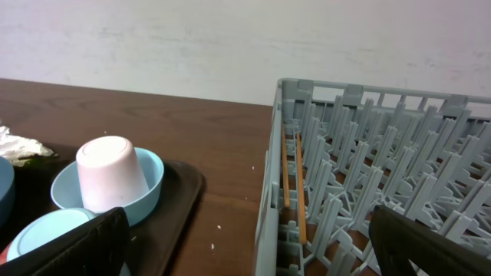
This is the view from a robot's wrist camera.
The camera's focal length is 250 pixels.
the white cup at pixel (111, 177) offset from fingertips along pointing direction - 13.9 cm.
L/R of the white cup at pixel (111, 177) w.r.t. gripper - Left.
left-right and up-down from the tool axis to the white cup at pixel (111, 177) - 13.5 cm to the left, then 7.1 cm down.
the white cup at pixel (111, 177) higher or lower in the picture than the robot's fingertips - Higher.
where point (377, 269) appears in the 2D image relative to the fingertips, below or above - Below.
